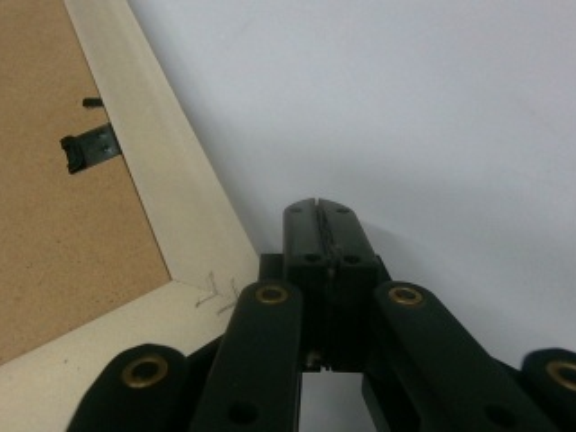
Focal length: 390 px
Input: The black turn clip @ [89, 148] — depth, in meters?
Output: about 0.150 meters
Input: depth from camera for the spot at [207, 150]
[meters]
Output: about 0.141 meters
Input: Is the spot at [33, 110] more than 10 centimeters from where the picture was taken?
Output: yes
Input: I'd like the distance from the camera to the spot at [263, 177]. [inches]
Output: about 5.5 inches
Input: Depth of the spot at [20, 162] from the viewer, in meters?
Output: about 0.148 meters
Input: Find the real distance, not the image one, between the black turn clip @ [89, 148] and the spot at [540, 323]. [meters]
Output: about 0.165 meters
